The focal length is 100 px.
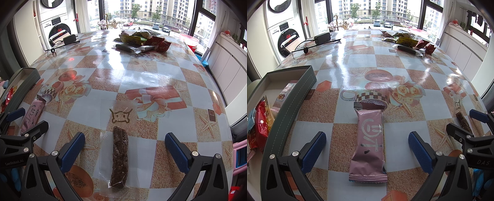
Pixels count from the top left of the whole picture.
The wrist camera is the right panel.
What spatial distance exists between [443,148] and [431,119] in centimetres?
4.9

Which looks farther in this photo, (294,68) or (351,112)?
(294,68)

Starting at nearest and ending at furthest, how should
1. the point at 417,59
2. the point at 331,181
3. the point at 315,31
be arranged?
the point at 331,181, the point at 417,59, the point at 315,31

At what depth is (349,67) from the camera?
19.4 cm

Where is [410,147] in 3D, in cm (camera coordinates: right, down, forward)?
(4.8, 5.4, 9.8)

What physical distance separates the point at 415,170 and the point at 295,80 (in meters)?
0.247

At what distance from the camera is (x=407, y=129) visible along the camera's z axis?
11.6 centimetres

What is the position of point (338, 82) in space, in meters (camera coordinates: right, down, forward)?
(-0.057, -0.032, 0.166)

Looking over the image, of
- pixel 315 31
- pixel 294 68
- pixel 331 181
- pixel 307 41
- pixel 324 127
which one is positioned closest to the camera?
pixel 331 181

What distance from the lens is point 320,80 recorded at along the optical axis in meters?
0.169

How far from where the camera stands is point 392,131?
0.374 feet

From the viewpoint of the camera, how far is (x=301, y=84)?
4.90 inches

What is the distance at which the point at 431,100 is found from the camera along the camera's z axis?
0.482ft

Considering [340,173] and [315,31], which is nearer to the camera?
[340,173]

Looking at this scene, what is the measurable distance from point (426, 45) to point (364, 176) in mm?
434

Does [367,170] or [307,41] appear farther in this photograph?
[307,41]

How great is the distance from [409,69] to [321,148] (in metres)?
0.220

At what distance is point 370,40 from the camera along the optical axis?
31.5cm

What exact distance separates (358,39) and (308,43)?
275mm

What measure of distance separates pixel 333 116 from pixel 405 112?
101 mm

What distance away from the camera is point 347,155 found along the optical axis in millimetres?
94

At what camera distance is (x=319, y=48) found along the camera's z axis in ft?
0.937

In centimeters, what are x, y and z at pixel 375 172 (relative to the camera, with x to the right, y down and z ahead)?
(0.6, 7.2, 7.8)
